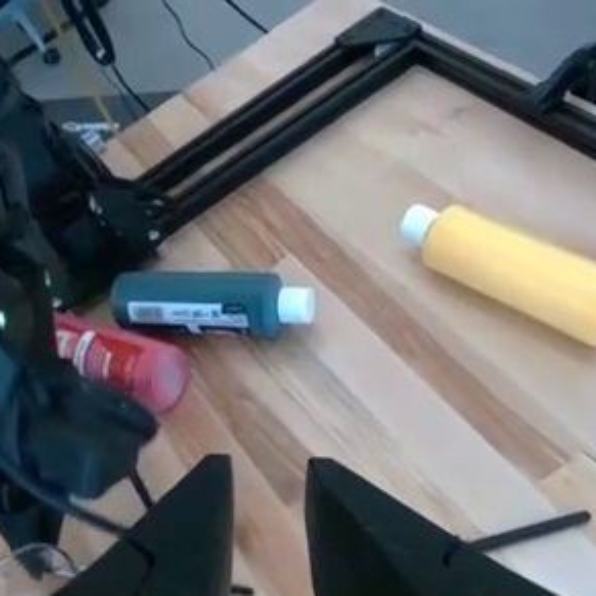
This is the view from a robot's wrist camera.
I need the actual distance from the red tube at (121, 365) to the dark tube at (205, 306), not the on-screen one. Measure in millimetres. Leave out the unit.

79

open gripper how much for the dark tube at (205, 306) in millimetres? Leave out the unit.

47

How far back from the lens is the dark tube at (205, 306) in millimetres? Leave out the unit.

515

What's the overall length of the dark tube at (205, 306) in millimetres? Leave out the unit.

165

